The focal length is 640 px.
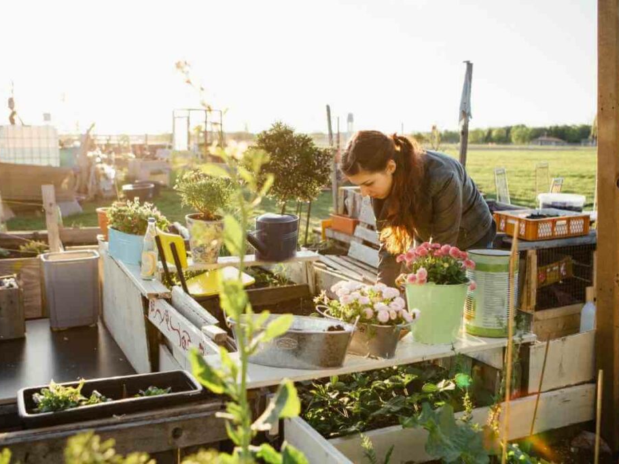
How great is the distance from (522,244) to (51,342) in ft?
11.9

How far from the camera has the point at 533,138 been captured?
189 feet

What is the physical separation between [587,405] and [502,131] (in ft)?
192

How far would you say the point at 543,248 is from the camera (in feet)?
17.7

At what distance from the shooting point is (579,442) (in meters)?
2.68

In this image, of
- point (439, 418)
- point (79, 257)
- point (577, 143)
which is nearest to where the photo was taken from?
point (439, 418)

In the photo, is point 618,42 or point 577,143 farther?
point 577,143

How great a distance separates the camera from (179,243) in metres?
3.21

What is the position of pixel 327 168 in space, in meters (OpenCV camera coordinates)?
(0.12, -0.40, 4.06)

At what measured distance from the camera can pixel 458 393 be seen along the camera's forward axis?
8.04 feet

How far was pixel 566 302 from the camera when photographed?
5.17m

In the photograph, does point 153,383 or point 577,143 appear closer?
point 153,383

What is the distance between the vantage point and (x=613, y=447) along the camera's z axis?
3002 mm

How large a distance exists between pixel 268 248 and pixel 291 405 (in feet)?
9.03

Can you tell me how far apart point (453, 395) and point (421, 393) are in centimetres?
12

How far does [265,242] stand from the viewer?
3186mm

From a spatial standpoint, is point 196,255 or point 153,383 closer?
point 153,383

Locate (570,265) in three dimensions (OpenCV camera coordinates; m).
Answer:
(2.26, 0.29, 5.55)

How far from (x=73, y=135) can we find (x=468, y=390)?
14.5 m

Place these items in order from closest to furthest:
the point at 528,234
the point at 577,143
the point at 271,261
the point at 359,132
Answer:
the point at 359,132 → the point at 271,261 → the point at 528,234 → the point at 577,143

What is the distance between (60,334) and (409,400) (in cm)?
241

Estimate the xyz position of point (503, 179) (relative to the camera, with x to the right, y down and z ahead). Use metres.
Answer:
(3.09, -0.84, 10.18)

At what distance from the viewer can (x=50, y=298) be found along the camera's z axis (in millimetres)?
3924
